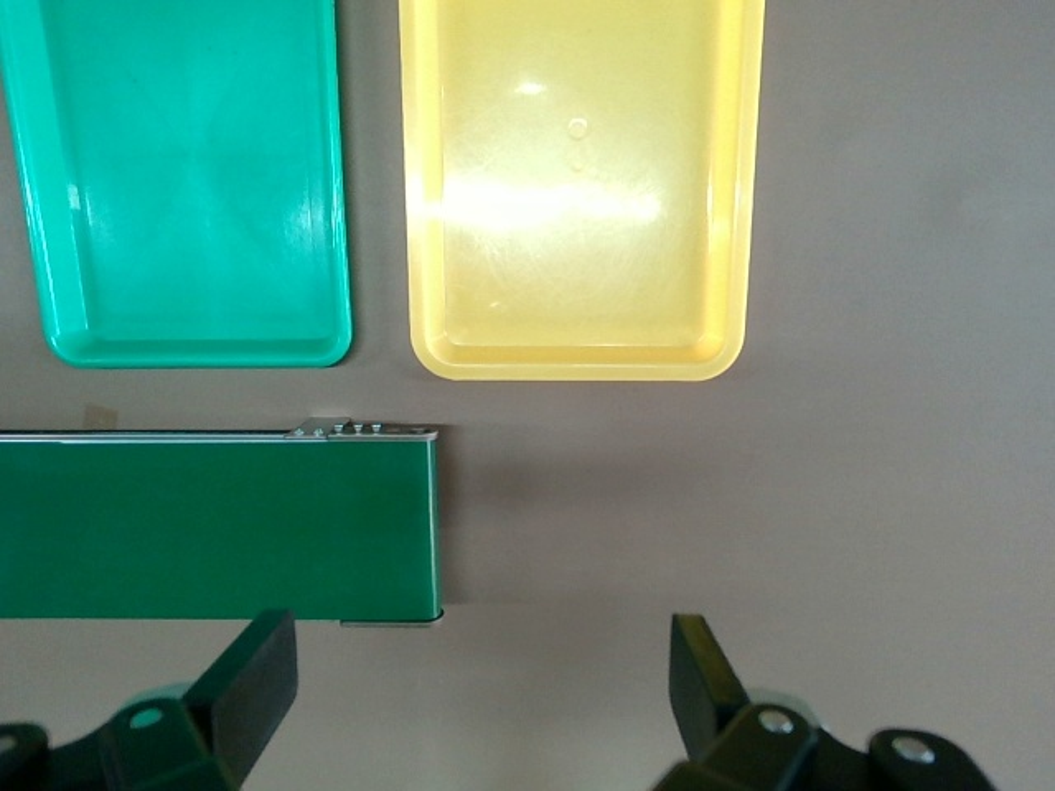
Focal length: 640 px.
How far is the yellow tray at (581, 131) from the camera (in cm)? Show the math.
True span: about 26.1 cm
Opposite edges: (407, 190), (750, 190)
Apparent span = 750 - 407 = 343 px
Depth = focal length * true span / apparent span = 640 * 26.1 / 343 = 48.7 cm
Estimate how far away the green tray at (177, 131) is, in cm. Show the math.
True span: about 25.1 cm
Opposite edges: (22, 184), (341, 180)
Apparent span = sqrt((341 - 22)^2 + (184 - 180)^2) = 319 px
Depth = focal length * true span / apparent span = 640 * 25.1 / 319 = 50.4 cm
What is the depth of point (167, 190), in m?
0.51
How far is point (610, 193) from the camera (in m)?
0.51
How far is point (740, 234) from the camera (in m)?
0.49
